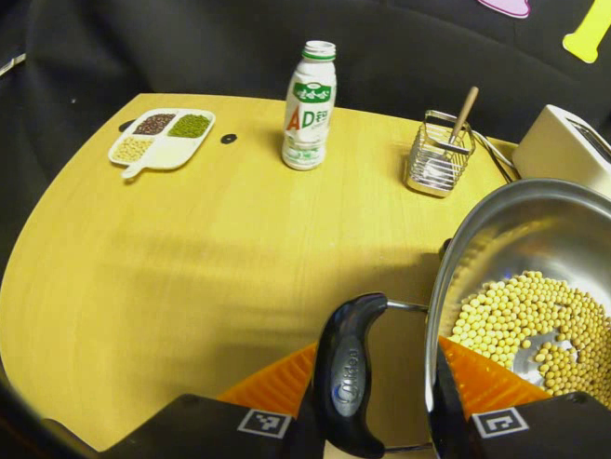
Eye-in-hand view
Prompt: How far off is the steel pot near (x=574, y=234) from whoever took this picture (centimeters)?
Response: That's 17.4 cm.

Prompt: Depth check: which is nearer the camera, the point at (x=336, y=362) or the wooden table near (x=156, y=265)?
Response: Pretty sure it's the point at (x=336, y=362).

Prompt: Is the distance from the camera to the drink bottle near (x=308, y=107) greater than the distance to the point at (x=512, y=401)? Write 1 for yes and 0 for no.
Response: 1

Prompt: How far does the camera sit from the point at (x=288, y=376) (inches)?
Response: I'd estimate 4.2 in.

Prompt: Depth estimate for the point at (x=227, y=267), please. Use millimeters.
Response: It's 323 mm away.

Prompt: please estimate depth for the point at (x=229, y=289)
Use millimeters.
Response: The depth is 306 mm.

